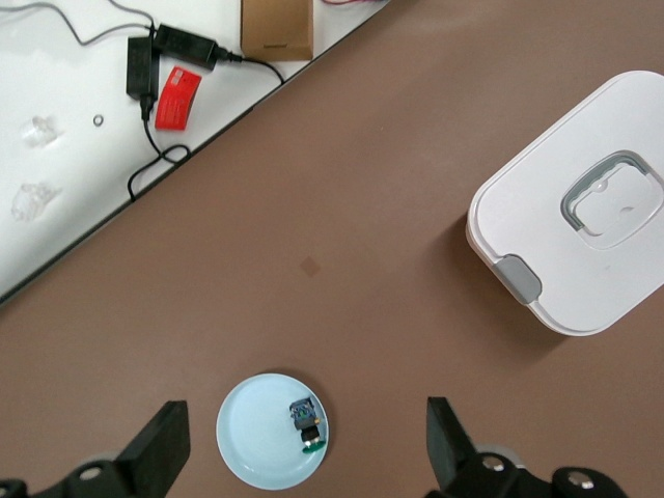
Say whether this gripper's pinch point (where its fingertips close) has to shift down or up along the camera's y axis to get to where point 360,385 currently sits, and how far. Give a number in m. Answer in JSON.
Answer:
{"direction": "down", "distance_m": 0.155}

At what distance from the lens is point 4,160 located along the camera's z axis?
752 millimetres

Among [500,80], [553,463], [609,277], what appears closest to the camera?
[609,277]

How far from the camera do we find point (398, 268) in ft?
2.20

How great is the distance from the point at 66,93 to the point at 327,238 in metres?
0.57

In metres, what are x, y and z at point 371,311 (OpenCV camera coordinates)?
(0.061, 0.097, 0.668)

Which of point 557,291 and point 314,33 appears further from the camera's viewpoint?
point 314,33

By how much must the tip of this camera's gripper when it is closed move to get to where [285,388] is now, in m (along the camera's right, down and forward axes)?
(-0.072, 0.162, 0.502)

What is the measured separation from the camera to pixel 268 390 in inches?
26.33

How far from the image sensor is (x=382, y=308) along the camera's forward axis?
2.189 ft

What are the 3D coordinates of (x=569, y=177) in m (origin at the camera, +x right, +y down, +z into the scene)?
(0.296, -0.096, 0.505)

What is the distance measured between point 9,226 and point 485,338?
34.39 inches

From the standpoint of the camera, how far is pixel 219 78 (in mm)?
729

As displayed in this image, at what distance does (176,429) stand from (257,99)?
0.68 metres

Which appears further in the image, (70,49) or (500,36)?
(70,49)

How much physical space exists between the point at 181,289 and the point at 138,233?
128 millimetres

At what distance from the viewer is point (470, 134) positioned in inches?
26.65

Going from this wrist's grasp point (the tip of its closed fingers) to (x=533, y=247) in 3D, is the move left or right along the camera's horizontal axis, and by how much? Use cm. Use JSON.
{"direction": "right", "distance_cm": 25.9}

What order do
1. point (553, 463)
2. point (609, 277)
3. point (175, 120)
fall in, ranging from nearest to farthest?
point (609, 277) < point (553, 463) < point (175, 120)

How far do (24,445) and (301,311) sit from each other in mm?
540

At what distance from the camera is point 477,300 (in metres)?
0.66

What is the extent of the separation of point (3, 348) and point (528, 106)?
1010 mm

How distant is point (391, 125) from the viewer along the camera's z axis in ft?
2.26

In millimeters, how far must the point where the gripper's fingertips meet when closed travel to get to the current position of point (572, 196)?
478

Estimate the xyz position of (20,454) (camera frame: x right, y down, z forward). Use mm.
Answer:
(-548, 351, 696)

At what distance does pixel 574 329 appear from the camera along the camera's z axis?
0.49 metres

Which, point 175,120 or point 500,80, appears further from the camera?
point 175,120
